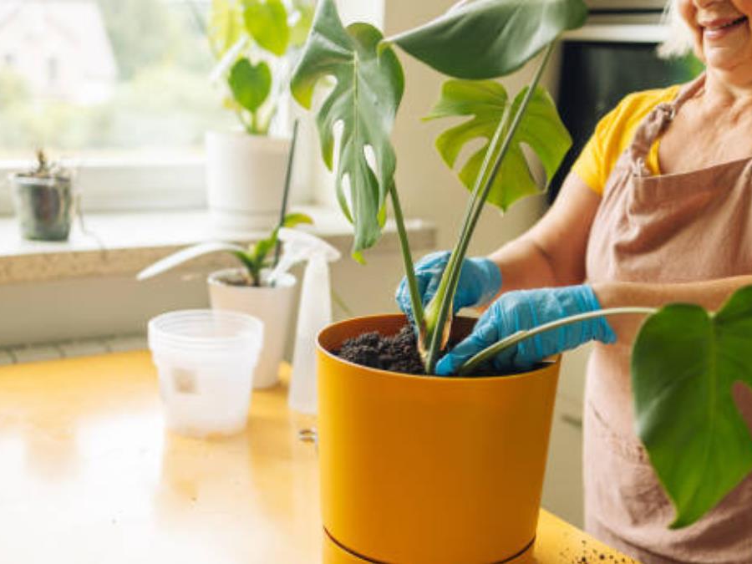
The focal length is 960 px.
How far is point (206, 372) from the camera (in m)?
1.306
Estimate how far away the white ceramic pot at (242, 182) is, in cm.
184.9
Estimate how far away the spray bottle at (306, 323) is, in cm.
144.8
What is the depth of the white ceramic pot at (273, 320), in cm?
152.1
